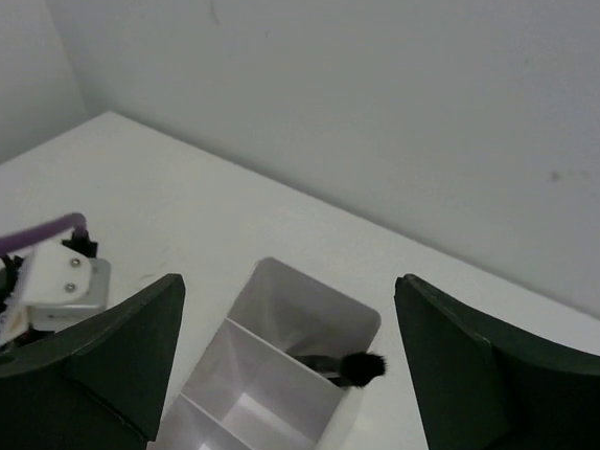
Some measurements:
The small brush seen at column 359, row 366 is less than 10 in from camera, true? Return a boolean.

true

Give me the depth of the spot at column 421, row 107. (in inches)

The camera is 15.4 in from the spot at column 421, row 107.

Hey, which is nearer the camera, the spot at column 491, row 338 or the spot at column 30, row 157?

That's the spot at column 491, row 338.

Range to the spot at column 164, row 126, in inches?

Looks like 26.4 in.

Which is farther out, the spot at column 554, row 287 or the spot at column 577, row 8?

The spot at column 554, row 287 is the more distant one.

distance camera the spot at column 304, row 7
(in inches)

15.8 in.

